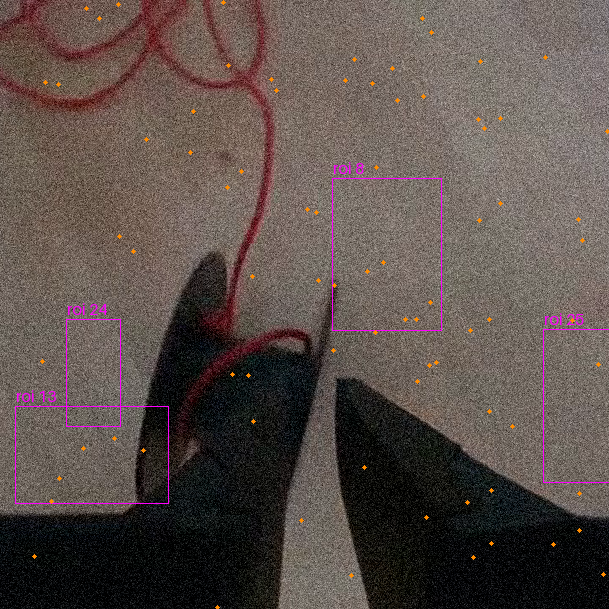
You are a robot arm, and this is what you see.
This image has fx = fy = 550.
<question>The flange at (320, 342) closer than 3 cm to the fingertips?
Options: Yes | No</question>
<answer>No</answer>
